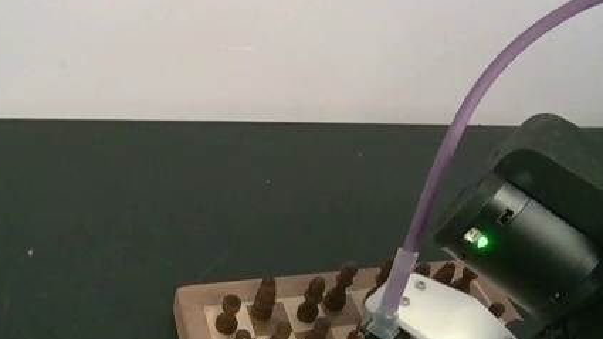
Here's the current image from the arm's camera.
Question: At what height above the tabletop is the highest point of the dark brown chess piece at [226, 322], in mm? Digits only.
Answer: 54

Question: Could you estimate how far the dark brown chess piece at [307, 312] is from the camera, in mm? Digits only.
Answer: 430

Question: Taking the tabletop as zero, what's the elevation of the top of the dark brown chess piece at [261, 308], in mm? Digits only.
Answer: 57

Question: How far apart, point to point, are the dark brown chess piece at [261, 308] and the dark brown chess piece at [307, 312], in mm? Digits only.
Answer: 37

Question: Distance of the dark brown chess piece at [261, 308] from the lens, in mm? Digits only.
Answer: 421

